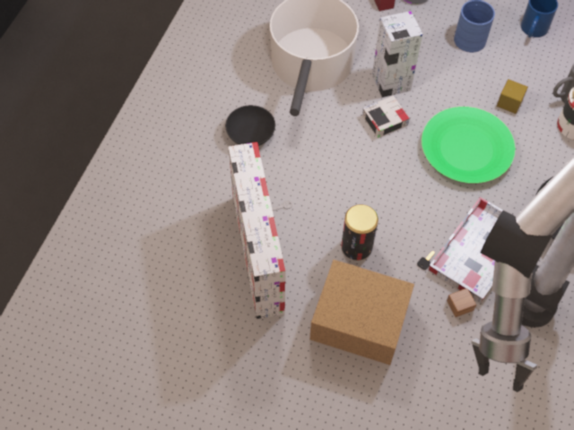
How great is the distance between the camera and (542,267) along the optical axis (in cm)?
156.9

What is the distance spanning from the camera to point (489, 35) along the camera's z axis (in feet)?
6.851

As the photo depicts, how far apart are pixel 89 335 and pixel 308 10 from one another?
2.995 ft

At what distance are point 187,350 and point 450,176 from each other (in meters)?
0.670

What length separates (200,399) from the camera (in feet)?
5.319

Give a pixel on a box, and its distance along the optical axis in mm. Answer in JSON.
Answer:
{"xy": [257, 231], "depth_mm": 1587}

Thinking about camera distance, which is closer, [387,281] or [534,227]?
[534,227]

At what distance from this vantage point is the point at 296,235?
1803 millimetres

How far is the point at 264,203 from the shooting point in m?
1.617

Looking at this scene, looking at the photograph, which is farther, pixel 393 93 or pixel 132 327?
pixel 393 93

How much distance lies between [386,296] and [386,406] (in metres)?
0.206

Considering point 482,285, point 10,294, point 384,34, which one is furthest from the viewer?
point 10,294

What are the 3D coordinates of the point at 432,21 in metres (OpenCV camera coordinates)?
(0.356, -0.474, 2.110)

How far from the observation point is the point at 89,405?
5.296 feet

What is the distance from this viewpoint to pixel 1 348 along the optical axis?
1670 millimetres

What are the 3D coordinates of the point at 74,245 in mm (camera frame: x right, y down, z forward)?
(-438, 64, 1785)

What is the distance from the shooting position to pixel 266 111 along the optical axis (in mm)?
1927

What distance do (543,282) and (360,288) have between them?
337 mm
